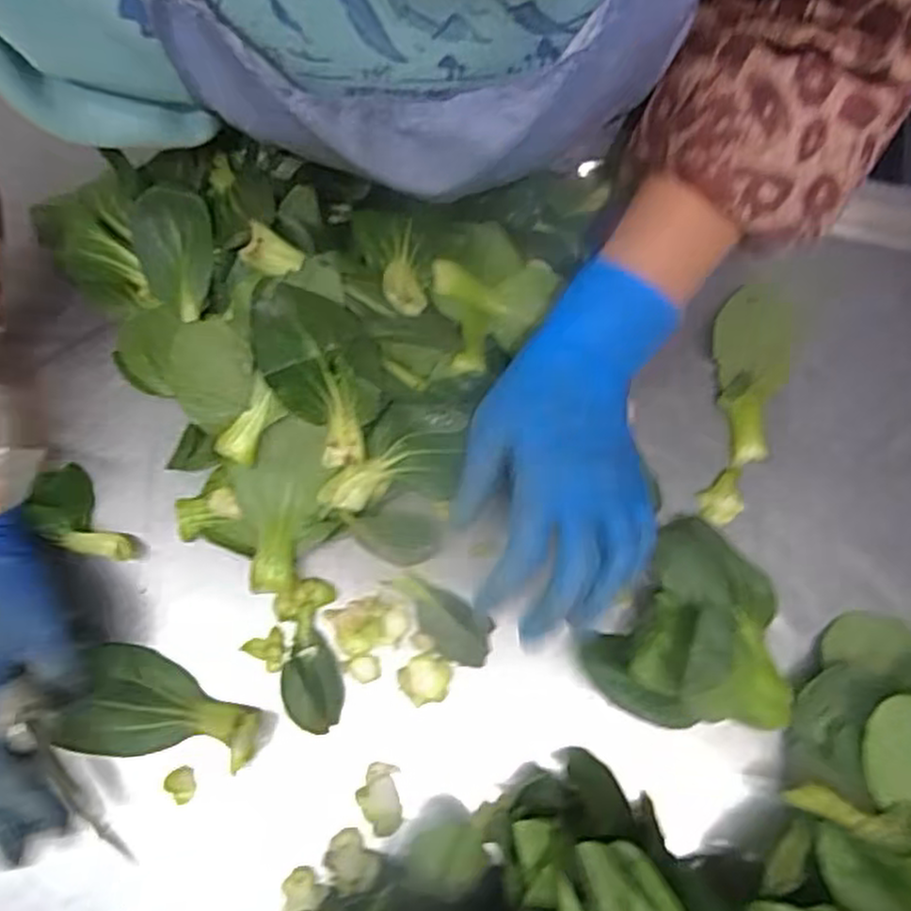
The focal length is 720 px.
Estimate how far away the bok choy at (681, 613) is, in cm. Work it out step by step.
Edge pixels: (685, 515), (685, 727)
True size ≈ 11.2 cm
Apparent size = 727 - 515 = 212 px
Distance = focal length · true size / apparent size = 720 · 11.2 / 212 = 38.0 cm
